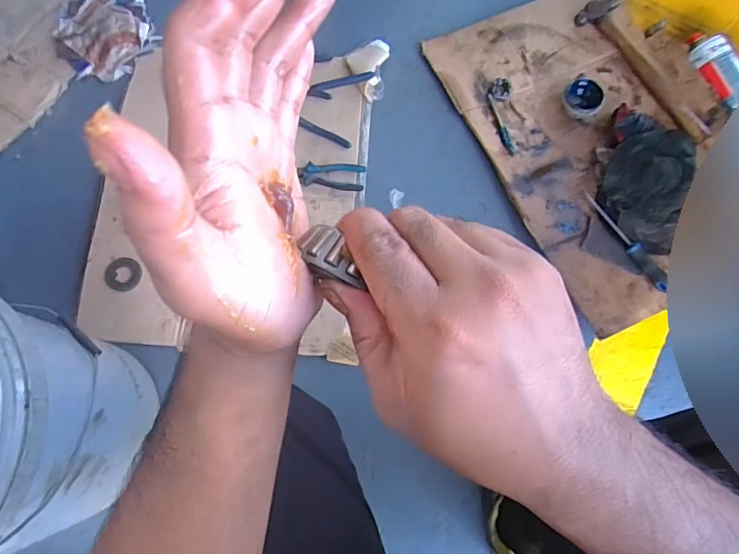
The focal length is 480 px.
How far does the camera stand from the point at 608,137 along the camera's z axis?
35.73 inches

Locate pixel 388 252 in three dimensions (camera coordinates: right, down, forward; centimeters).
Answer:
(0.7, -0.9, 17.9)

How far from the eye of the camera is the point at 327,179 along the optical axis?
0.87 m

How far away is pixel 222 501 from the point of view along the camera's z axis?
0.22 m

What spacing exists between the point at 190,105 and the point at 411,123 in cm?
79.5

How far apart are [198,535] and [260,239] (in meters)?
0.14

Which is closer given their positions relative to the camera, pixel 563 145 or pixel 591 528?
pixel 591 528

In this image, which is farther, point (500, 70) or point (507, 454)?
point (500, 70)

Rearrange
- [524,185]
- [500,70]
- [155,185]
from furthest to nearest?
[500,70]
[524,185]
[155,185]

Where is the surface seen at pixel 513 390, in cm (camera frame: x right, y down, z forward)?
(5.0, 3.9, 16.8)

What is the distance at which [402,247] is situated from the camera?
182mm

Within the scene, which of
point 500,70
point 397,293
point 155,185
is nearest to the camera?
point 155,185

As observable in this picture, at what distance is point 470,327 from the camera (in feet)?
0.53

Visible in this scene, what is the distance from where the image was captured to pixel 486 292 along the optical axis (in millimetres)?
167

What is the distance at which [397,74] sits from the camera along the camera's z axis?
95.3cm

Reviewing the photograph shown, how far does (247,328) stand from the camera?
172 millimetres

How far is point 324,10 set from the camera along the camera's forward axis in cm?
22.0

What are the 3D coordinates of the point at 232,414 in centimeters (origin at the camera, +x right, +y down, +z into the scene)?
(-6.0, 6.0, 20.9)

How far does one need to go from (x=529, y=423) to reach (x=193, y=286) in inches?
4.91

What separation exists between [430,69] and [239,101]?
2.765 feet

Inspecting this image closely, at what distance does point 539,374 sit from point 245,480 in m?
0.14

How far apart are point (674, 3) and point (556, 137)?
43.3 centimetres

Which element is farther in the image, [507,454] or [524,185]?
[524,185]
